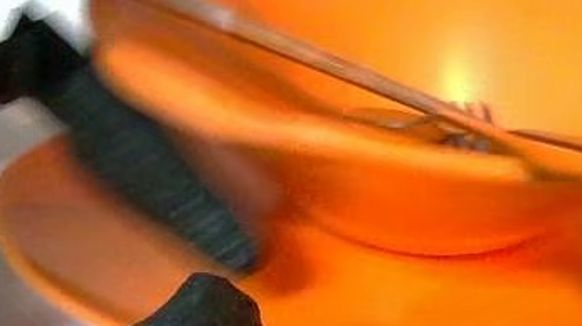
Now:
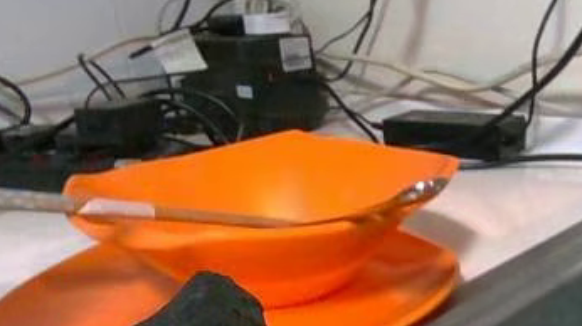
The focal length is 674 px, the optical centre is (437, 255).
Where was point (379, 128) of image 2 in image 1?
out of view
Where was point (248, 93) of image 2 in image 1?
out of view
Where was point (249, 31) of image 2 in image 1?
out of view
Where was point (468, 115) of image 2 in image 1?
out of view
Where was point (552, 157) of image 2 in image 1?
out of view
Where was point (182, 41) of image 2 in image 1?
out of view
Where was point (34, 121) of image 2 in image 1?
out of view
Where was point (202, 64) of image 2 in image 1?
out of view
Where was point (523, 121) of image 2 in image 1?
out of view
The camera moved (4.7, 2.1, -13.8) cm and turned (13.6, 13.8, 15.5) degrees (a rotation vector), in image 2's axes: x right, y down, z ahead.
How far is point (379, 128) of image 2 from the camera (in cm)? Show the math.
Same point in image 1: out of view, so can't triangulate
Estimated depth ≈ 70.7 cm
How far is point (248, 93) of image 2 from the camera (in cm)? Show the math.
Same point in image 1: out of view, so can't triangulate
Estimated depth ≈ 72.6 cm
